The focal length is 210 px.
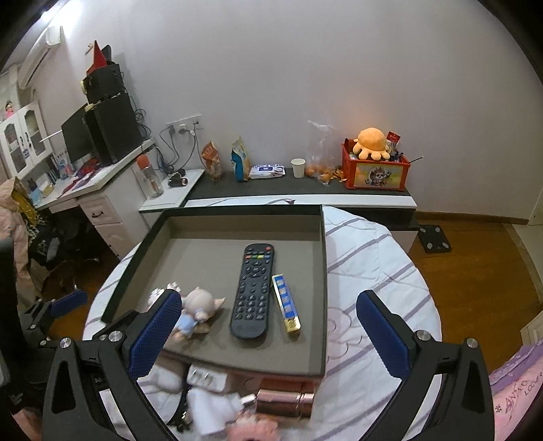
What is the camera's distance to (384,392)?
0.150m

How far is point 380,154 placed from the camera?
82.6cm

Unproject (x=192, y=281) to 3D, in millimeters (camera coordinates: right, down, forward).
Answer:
(-113, 74, 297)

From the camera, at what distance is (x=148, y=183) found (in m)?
1.021

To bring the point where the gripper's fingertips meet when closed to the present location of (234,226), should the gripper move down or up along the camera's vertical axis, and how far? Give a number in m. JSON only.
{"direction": "up", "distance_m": 0.046}

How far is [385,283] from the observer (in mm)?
249

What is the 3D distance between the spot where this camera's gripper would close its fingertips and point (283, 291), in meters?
0.122

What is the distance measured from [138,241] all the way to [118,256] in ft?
0.917

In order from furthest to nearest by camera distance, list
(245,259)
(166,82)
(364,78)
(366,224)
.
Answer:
(166,82) > (364,78) > (366,224) > (245,259)

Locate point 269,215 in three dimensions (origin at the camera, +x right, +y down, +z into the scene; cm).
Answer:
(0.3, -2.7, 32.6)

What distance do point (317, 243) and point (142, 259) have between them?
0.282 m

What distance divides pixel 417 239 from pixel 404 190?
0.471 m

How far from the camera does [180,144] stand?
1126 mm

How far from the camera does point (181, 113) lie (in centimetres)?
99.8

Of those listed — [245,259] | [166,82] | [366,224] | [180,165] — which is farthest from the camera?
[180,165]

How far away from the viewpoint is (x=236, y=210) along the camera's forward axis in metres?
0.330

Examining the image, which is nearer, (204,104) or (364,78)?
(364,78)

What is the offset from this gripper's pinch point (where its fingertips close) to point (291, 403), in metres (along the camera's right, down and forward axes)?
(0.020, 0.115, 0.010)

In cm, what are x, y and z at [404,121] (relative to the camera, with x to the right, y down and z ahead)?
(75.2, -61.0, 84.3)

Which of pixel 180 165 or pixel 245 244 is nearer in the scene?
pixel 245 244

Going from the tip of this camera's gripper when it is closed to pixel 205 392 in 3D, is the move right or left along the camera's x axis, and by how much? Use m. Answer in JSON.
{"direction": "left", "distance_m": 0.061}

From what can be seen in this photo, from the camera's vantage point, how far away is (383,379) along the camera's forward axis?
0.162 metres

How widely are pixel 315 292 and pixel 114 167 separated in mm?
1106

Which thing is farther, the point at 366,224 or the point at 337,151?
the point at 337,151

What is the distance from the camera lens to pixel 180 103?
0.956 metres

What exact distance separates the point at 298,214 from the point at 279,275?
0.341 ft

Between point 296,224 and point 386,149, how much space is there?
0.854m
